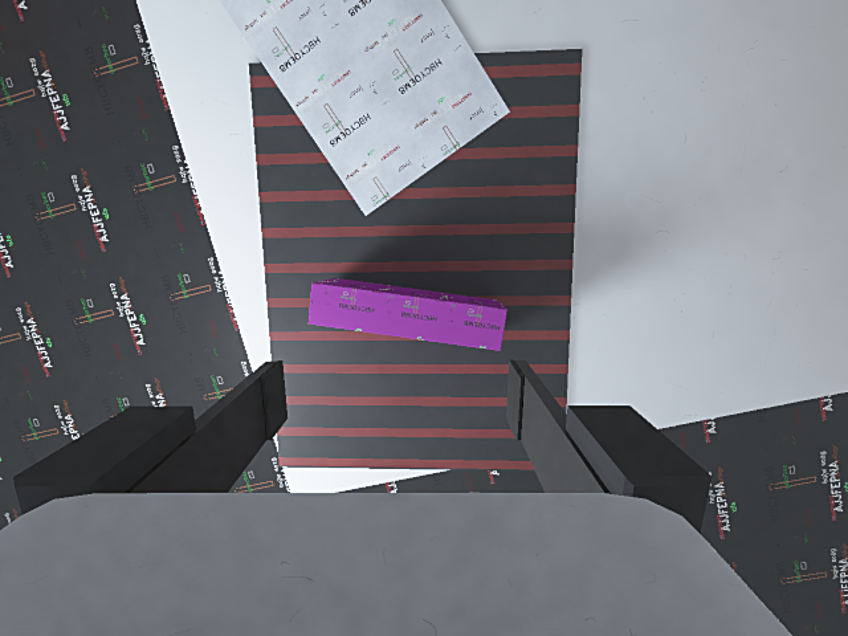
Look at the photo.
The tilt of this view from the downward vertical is 9 degrees.
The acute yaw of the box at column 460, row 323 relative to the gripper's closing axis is 8 degrees.
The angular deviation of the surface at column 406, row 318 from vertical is 90 degrees.
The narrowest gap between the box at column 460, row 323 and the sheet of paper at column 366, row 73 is 8.2 centimeters.
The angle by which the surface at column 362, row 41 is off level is 0 degrees.
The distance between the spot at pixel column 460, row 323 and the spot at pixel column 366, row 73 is 31.7 centimeters.
